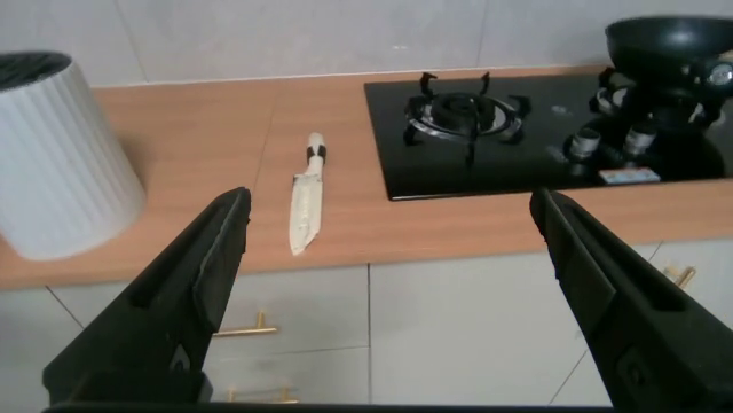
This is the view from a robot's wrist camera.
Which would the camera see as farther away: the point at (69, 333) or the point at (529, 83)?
The point at (529, 83)

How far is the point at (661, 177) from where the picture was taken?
~52.7 cm

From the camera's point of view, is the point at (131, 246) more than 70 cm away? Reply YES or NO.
NO

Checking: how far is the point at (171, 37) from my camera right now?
~81.1 cm

